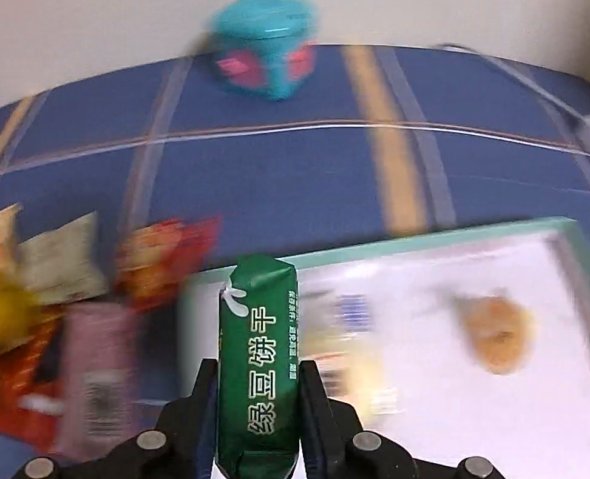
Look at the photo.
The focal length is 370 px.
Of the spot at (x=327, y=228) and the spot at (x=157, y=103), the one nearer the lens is the spot at (x=327, y=228).
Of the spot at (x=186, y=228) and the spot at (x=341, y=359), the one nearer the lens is the spot at (x=341, y=359).
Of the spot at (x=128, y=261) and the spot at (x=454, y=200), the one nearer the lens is the spot at (x=128, y=261).
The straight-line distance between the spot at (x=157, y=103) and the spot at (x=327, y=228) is 9.0 inches.
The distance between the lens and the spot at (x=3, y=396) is 7.1 inches.
